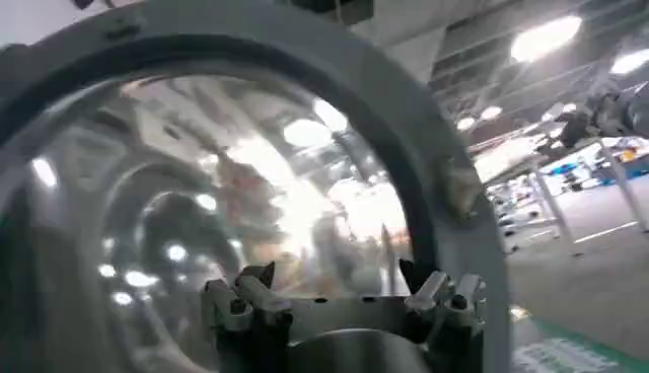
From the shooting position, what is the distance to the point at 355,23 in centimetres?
492.5

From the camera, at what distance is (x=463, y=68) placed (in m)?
7.09

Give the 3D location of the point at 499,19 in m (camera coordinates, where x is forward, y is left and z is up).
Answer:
(5.855, -3.070, 3.018)

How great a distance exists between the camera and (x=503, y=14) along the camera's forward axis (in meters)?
5.74

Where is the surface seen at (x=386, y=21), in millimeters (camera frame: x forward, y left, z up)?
(4447, -821, 2257)

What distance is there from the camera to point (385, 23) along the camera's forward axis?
4.49m

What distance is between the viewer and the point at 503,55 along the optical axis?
6920 millimetres

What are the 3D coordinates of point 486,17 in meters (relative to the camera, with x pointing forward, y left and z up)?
(5.719, -2.771, 2.982)

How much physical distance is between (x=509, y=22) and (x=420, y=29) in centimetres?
243.2

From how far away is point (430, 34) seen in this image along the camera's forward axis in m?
4.90

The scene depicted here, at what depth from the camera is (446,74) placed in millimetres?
7151

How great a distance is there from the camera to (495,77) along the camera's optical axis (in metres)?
7.75

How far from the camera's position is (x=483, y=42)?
6327mm
